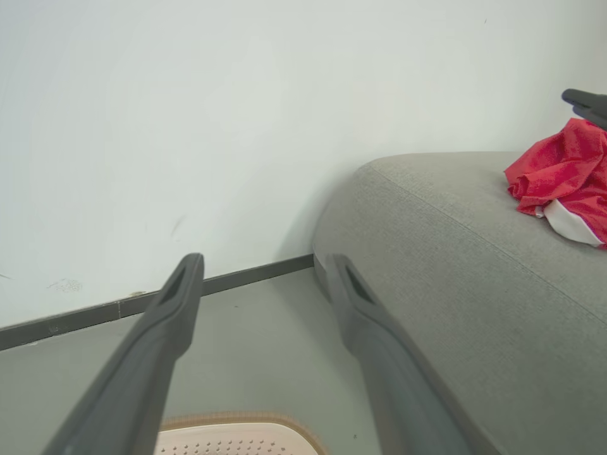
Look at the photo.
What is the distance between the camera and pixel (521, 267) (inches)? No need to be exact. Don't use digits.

Sixteen inches.

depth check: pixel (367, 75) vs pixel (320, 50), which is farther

Pixel (367, 75).

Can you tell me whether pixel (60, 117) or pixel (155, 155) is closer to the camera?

Pixel (60, 117).

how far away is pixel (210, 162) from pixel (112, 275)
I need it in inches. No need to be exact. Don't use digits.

Ten inches.

